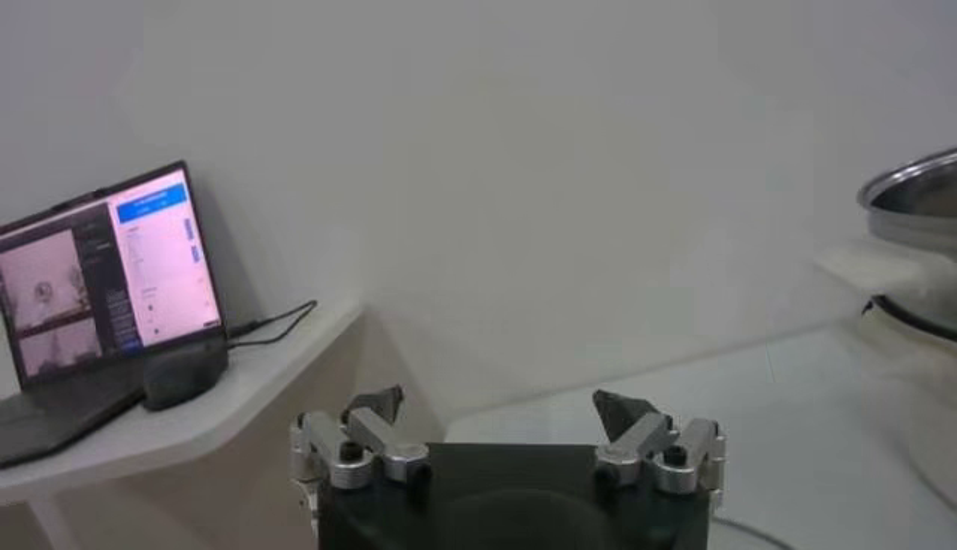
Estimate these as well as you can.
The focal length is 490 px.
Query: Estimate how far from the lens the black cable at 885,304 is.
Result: 34.1cm
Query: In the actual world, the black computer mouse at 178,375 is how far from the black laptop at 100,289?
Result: 34.5cm
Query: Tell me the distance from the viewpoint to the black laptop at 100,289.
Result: 68.5cm
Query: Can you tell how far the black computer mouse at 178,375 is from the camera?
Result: 46.0cm
